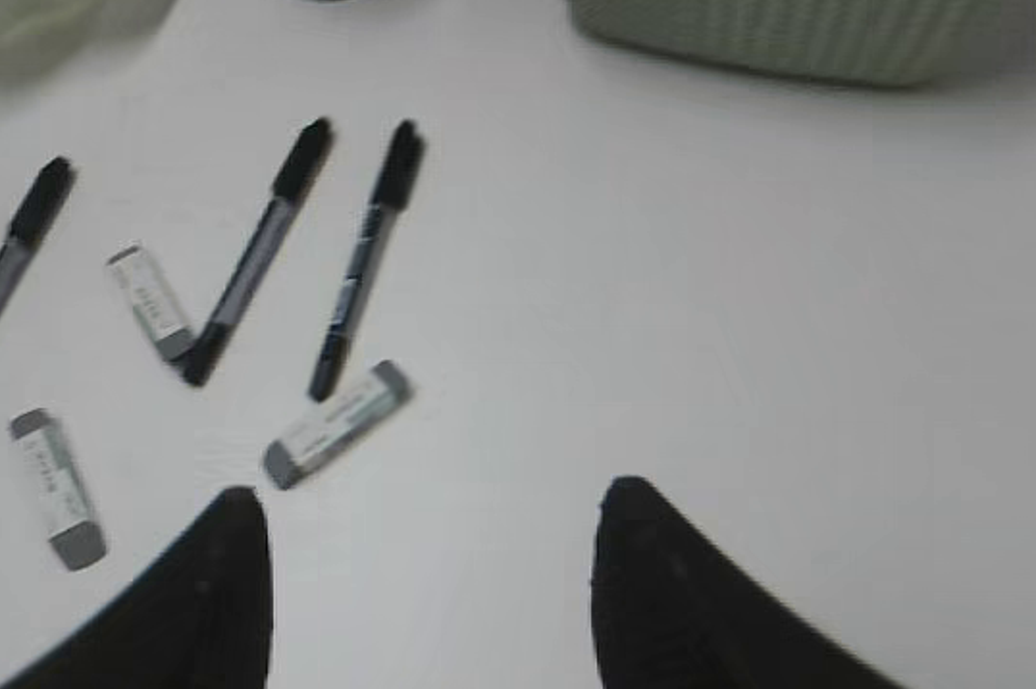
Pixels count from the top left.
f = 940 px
the eraser at column 336, row 424 camera range (millimeters) = 343
longest side of the eraser at column 336, row 424 (millimeters) = 61
the eraser at column 336, row 424 measured width (millimeters) = 19
